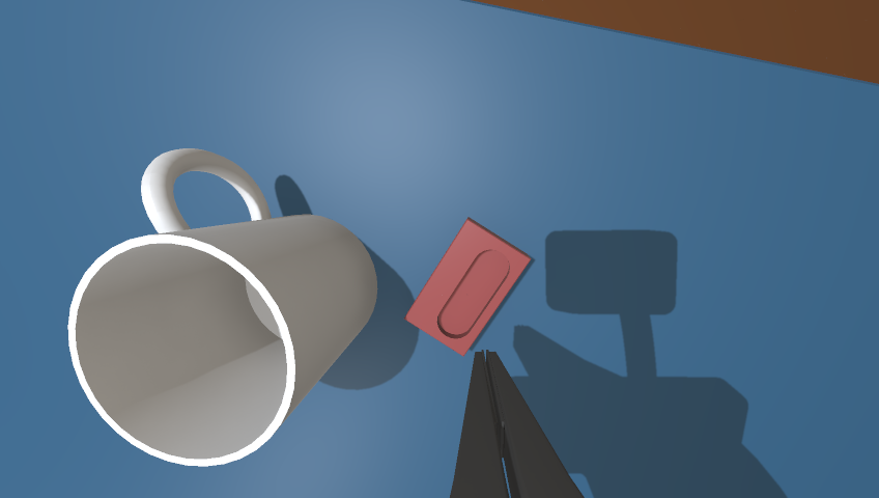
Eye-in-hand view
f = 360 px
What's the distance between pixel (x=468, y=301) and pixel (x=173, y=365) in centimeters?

14.9 centimetres.

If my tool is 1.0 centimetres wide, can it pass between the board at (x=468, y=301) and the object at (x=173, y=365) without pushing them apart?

Yes.

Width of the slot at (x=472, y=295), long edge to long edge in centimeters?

2.0 centimetres.

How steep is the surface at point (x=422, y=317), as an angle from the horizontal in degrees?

0 degrees.

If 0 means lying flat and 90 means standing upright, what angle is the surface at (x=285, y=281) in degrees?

90 degrees.

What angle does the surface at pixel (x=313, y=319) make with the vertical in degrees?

0 degrees.

